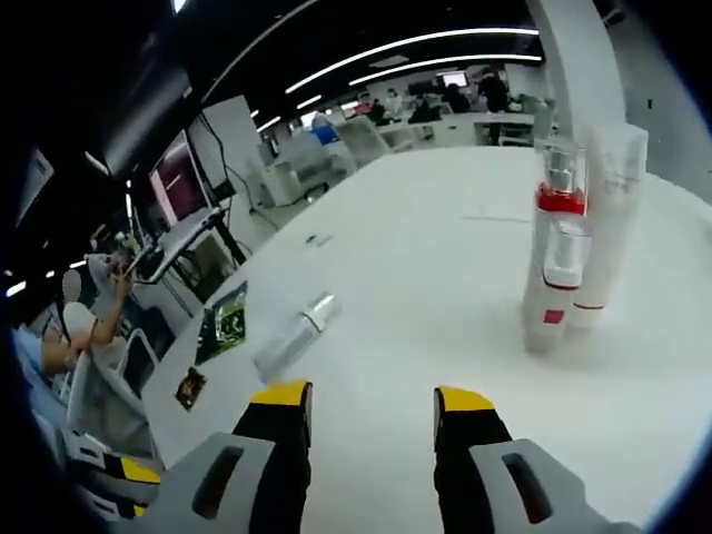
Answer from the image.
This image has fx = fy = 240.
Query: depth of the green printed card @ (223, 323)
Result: 332 mm.
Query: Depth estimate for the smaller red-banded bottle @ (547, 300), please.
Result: 128 mm.
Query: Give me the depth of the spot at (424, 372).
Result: 192 mm.
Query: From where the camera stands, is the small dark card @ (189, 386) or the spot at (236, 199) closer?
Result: The small dark card @ (189, 386).
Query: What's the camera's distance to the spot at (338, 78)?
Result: 3727 mm.
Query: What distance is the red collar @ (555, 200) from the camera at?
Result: 110 mm.
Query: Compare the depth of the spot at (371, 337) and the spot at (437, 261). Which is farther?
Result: The spot at (437, 261).
